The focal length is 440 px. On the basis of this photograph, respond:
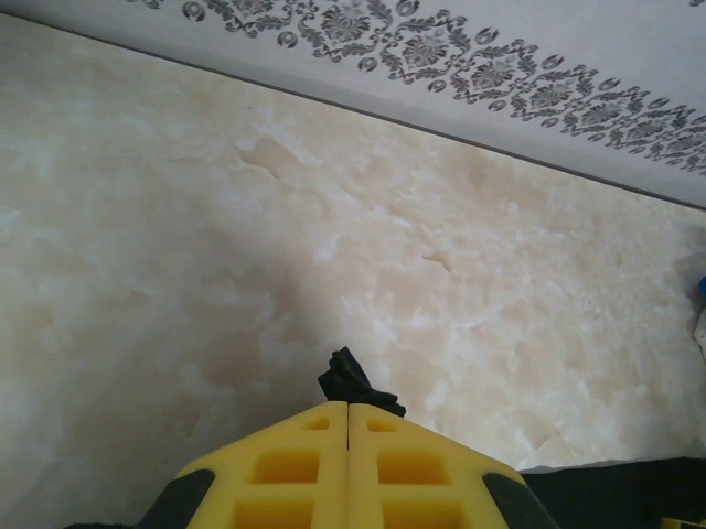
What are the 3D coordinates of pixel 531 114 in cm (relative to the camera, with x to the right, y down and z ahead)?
(15.7, -13.1, 36.6)

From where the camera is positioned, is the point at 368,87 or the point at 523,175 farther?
the point at 523,175

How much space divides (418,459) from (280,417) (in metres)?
0.222

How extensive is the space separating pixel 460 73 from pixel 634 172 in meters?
0.278

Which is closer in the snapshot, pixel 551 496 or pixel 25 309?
pixel 25 309

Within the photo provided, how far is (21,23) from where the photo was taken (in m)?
0.262

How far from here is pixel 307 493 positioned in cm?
6.0

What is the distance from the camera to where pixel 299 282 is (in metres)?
0.300

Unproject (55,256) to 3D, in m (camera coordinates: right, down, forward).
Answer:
(-0.165, -0.007, 0.245)

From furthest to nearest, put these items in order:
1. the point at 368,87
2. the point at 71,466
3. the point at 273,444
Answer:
the point at 368,87 → the point at 71,466 → the point at 273,444

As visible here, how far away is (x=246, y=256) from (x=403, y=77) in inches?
6.92

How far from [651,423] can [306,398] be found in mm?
351

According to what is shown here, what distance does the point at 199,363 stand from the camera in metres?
0.264

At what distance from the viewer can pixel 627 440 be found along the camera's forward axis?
39.6 cm

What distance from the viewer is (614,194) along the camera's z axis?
1.520 ft

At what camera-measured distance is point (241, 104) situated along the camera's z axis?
0.309m

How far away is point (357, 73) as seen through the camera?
0.318 m
